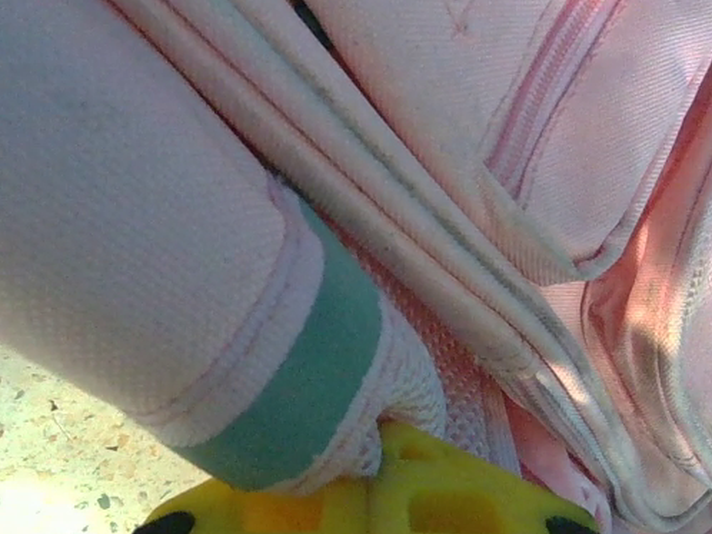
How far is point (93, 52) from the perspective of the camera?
55mm

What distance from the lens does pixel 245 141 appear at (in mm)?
75

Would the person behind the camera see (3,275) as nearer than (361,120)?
Yes

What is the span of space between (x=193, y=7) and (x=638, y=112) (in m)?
0.092

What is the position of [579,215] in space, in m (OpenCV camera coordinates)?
(0.045, -0.010, 0.112)

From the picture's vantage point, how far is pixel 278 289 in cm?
6.2

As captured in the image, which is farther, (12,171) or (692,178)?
(692,178)

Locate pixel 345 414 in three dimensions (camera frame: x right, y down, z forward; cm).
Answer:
(-0.1, 1.7, 6.5)

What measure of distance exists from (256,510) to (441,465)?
0.080 ft

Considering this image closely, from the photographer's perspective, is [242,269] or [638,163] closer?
[242,269]

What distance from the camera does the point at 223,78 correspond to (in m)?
0.069

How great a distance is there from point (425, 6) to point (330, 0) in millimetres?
17

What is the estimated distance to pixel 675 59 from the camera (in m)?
0.115

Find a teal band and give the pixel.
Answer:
[310,367]

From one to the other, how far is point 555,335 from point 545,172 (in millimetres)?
33

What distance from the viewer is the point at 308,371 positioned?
0.063m

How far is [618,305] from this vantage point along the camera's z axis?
13.5 cm

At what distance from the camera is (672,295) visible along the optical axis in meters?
0.128
